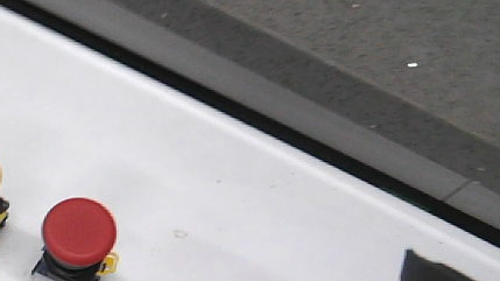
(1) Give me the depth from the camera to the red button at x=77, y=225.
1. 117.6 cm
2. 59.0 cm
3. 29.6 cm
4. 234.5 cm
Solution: 3. 29.6 cm
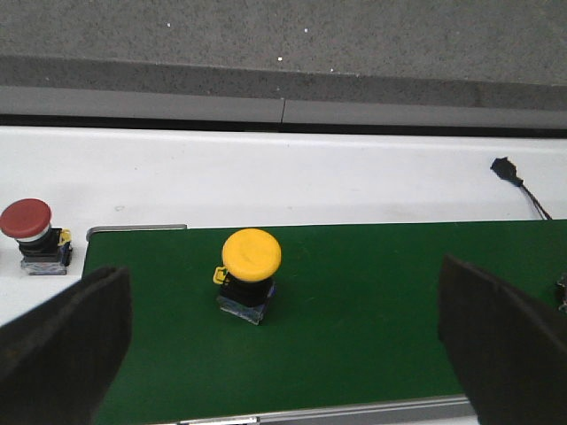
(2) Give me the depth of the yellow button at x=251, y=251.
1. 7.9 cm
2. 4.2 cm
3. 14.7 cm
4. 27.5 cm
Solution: 4. 27.5 cm
